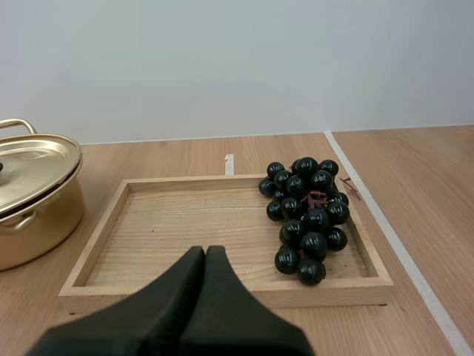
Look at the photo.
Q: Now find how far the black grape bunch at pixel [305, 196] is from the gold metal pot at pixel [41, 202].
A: around 242 mm
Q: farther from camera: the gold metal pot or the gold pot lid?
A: the gold pot lid
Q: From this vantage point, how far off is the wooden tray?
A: around 305 mm
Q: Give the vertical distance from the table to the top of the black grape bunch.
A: around 64 mm
